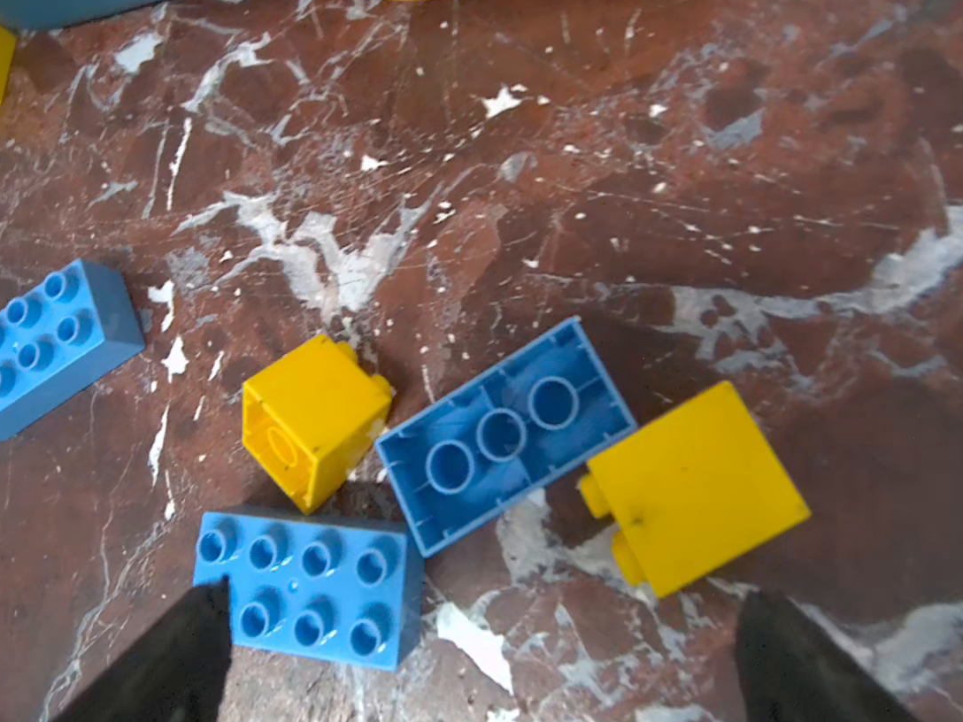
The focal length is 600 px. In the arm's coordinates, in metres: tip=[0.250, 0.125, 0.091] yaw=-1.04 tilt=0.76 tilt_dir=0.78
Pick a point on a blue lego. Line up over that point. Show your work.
Blue lego: pixel (312, 585)
Where the gripper would land: (536, 538)
Error right in the image ≈ -0.059 m
Error up in the image ≈ -0.010 m
Image right, in the arm's axes = (cos(yaw), sin(yaw)) = (cos(-1.04), sin(-1.04)) = (0.506, -0.862)
Image up, in the arm's axes = (-sin(yaw), cos(yaw)) = (0.862, 0.506)
Move = error right * image right + error up * image up = -0.059 * (0.506, -0.862) + (-0.010) * (0.862, 0.506) = (-0.038, 0.046) m
Target = tip + move = (0.250, 0.125) + (-0.038, 0.046) = (0.212, 0.171) m
Length of the move = sqrt((-0.038)^2 + 0.046^2) = 0.060 m
Lined up to begin with (within 0.02 m)? 0.060 >= 0.02, so no
